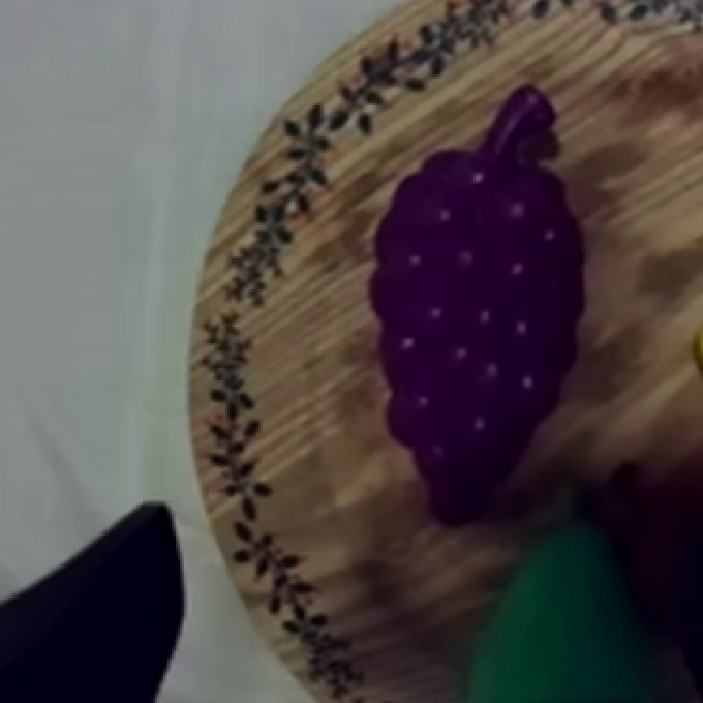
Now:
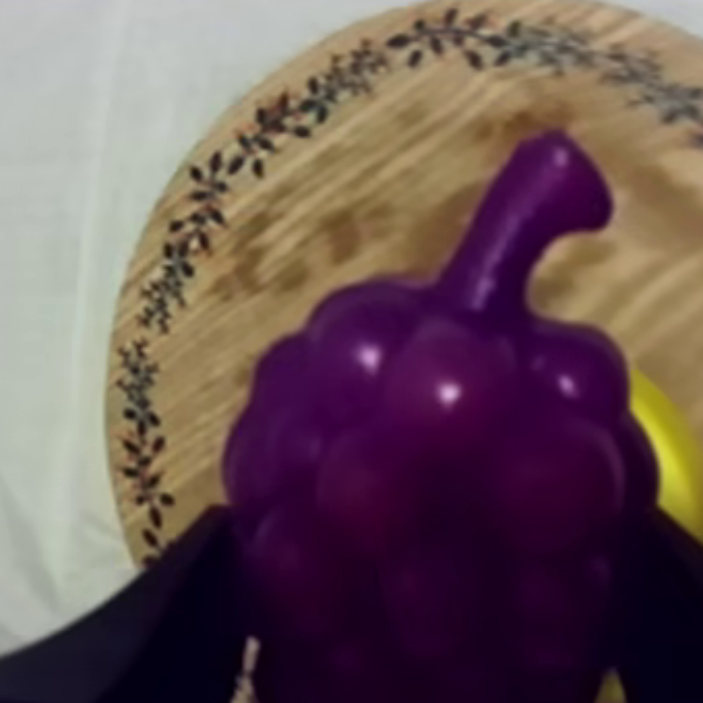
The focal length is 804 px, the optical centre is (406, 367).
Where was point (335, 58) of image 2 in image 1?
[451, 5]
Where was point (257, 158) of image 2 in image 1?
[363, 112]
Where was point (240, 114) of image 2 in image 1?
[343, 64]
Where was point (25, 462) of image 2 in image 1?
[92, 446]
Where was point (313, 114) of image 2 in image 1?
[427, 66]
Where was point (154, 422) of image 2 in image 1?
[246, 405]
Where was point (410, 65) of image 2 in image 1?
[536, 15]
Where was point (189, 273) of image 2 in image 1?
[286, 240]
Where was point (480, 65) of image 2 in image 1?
[614, 18]
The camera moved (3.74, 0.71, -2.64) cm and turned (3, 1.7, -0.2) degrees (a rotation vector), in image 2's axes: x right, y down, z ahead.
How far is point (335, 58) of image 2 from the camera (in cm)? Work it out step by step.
Same point in image 1: (451, 5)
Lens distortion: too large to triangulate
Depth: about 30.7 cm
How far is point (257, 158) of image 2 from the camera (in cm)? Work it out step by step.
Same point in image 1: (363, 112)
Lens distortion: too large to triangulate
Depth: about 32.1 cm
